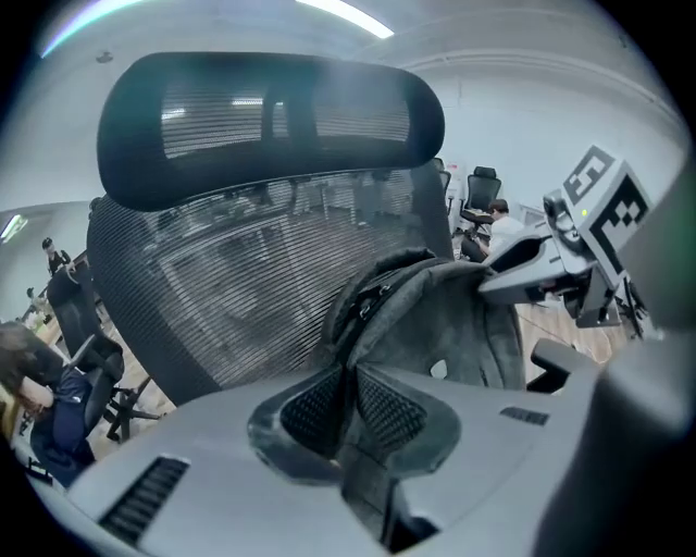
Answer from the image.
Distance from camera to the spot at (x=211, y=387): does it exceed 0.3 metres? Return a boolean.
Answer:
false
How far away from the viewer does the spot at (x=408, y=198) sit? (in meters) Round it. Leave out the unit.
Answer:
0.24
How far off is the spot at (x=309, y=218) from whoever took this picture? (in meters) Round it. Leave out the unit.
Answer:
0.16
